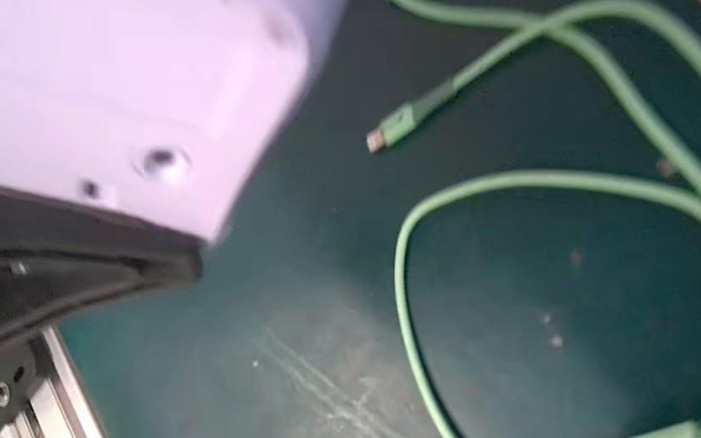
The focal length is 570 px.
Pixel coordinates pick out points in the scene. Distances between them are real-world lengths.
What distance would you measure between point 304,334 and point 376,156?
0.08m

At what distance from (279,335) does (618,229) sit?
0.444 feet

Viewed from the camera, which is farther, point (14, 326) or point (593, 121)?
point (593, 121)

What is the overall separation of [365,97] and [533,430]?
0.14 meters

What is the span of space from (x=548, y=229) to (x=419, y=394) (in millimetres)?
73

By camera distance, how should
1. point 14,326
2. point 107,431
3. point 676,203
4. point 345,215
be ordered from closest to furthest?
point 14,326 → point 676,203 → point 345,215 → point 107,431

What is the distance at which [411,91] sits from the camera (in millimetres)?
245

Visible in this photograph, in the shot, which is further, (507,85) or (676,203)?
(507,85)

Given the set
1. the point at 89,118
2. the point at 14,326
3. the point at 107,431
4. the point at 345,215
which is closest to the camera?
the point at 89,118

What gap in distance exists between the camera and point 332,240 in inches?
9.69

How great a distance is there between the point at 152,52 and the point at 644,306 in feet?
0.59

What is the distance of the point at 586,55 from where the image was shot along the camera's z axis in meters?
0.22

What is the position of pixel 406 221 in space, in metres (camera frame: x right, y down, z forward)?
(0.021, 0.002, 0.233)

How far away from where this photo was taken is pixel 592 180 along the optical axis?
0.21 metres

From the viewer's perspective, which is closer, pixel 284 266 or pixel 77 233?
pixel 77 233

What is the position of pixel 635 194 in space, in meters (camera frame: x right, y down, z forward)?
(0.093, -0.006, 0.204)

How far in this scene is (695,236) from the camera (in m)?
0.20

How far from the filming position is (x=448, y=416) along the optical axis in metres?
0.21

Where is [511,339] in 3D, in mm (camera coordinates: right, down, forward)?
(57, 41, 210)

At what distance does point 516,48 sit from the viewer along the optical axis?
0.23 meters

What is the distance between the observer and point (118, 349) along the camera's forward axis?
0.937 feet

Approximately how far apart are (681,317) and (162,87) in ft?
0.59

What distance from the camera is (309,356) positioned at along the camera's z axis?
240 millimetres
